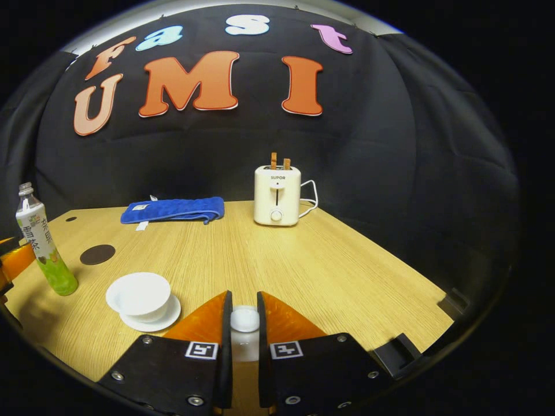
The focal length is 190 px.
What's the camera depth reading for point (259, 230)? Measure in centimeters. 49.9 cm
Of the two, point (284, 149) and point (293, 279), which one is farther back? Point (284, 149)
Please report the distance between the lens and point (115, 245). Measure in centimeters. 32.0 cm
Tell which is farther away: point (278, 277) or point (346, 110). Point (346, 110)
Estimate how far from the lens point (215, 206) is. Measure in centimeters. 61.9 cm
